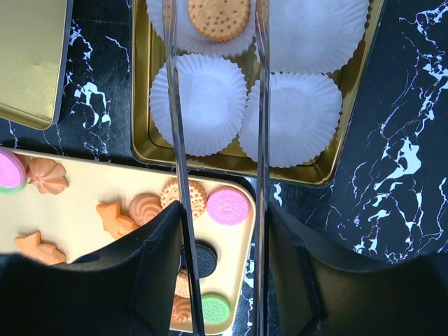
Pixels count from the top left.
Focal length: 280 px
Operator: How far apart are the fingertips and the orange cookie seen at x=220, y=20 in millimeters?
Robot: 147
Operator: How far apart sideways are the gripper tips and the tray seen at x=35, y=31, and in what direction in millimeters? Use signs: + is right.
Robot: -169
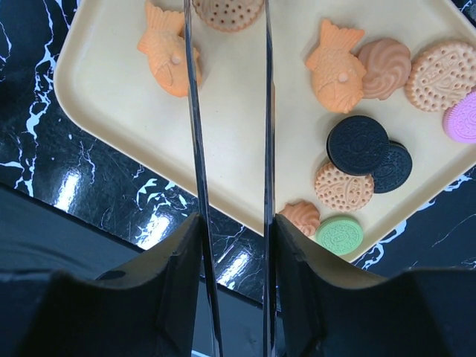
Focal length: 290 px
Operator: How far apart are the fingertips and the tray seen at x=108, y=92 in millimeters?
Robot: 154
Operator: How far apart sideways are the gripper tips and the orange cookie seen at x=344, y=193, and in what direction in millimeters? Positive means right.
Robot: +89
